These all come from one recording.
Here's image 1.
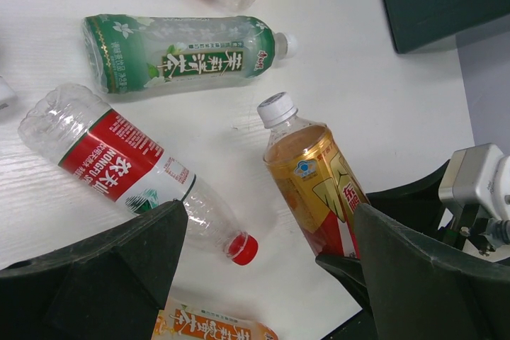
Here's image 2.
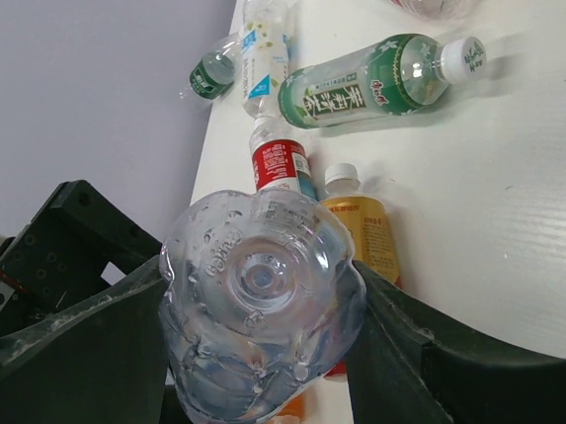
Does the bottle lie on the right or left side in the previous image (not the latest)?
left
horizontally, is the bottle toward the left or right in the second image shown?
right
